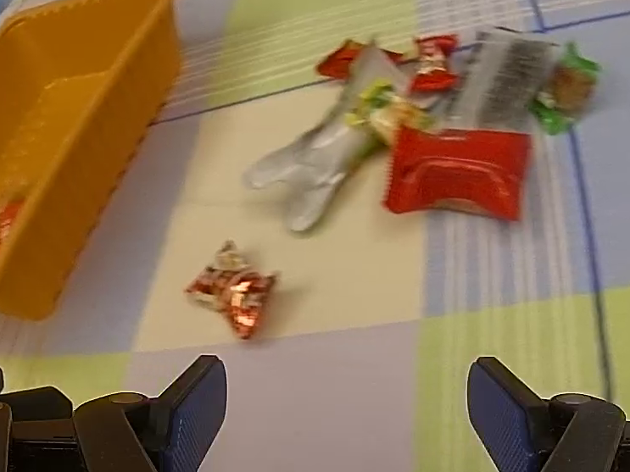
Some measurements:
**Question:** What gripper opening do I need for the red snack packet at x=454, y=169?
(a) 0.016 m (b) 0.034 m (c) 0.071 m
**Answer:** (b) 0.034 m

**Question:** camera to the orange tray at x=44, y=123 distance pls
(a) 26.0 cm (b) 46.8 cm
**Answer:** (b) 46.8 cm

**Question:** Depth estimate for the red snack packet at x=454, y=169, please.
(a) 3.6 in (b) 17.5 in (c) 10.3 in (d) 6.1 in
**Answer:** (c) 10.3 in

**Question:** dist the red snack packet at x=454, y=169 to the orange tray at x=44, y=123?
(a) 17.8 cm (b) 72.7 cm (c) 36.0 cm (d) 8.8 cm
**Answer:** (c) 36.0 cm

